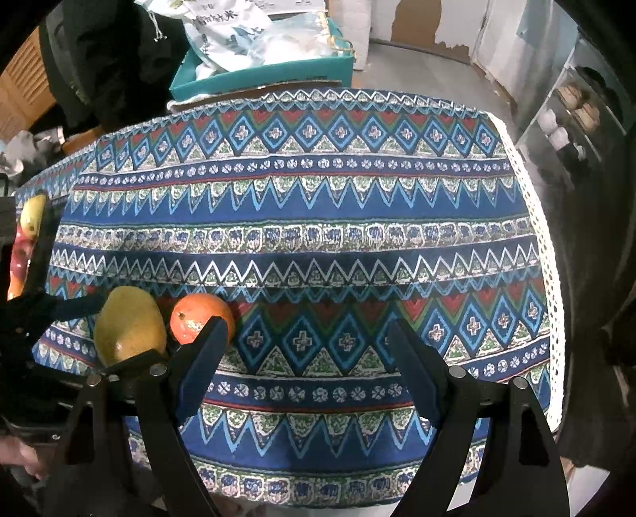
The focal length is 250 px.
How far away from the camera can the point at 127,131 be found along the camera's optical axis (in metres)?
0.25

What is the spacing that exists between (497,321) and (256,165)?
27.4 cm

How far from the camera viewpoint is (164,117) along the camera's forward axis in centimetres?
24.8

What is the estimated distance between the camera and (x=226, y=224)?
0.716ft

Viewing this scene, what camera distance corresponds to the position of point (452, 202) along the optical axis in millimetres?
206

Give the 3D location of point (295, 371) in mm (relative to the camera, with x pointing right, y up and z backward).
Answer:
(-9, -84, -167)

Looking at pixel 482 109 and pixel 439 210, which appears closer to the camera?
pixel 439 210

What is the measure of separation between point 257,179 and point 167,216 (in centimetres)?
10.2

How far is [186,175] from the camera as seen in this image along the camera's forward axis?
23.4 cm

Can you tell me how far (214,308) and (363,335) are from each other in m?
0.11

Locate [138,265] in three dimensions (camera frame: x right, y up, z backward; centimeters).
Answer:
(-16.9, -0.8, -20.4)

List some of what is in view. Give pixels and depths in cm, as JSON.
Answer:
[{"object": "orange", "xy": [199, 315], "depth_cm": 14.7}]

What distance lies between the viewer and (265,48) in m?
0.34

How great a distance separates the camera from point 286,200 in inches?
8.72

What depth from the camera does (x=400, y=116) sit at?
0.763 feet

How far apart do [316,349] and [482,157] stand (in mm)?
269

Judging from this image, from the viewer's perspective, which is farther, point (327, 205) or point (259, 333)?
point (327, 205)

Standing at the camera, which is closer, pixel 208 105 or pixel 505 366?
pixel 505 366
